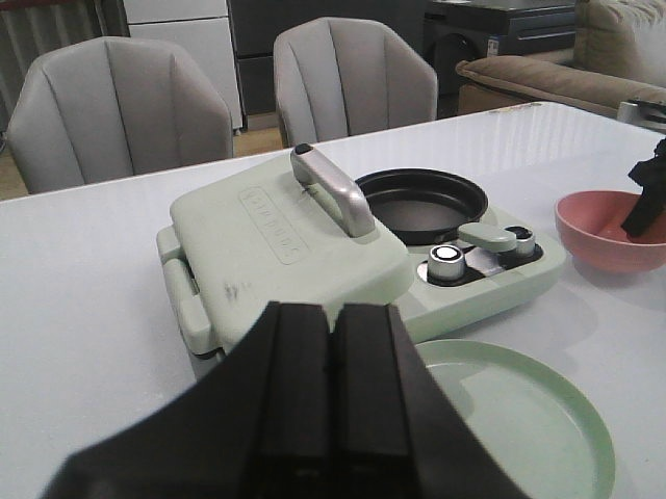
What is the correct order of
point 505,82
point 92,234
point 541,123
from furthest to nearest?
point 505,82 → point 541,123 → point 92,234

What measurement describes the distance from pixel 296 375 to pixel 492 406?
0.366 meters

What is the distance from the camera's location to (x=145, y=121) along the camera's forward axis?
4.158 ft

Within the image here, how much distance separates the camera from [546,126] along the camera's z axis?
102.3 cm

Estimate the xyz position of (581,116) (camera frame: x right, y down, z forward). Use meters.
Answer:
(0.505, -0.228, 1.057)

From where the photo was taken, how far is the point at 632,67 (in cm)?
176.5

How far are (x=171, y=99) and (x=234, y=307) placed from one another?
99.5cm

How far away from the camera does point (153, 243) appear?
671 mm

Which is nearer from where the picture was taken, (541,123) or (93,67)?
(541,123)

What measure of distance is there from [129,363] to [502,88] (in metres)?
1.629

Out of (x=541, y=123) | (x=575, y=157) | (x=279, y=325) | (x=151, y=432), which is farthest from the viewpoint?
(x=541, y=123)

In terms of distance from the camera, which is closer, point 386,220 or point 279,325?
point 279,325

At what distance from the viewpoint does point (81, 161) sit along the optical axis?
1223 millimetres

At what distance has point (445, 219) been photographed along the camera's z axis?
583 mm

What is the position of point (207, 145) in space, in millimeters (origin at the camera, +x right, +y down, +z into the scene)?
(-309, -205, 1260)

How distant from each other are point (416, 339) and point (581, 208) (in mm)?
299

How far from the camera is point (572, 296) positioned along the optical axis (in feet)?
1.768

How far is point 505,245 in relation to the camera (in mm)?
448

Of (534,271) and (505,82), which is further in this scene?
(505,82)

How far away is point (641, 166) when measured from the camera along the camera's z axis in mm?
553

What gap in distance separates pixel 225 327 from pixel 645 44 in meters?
1.937

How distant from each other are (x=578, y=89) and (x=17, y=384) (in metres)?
1.587

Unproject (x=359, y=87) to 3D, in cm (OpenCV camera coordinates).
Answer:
(7.4, -40.1, 146.5)
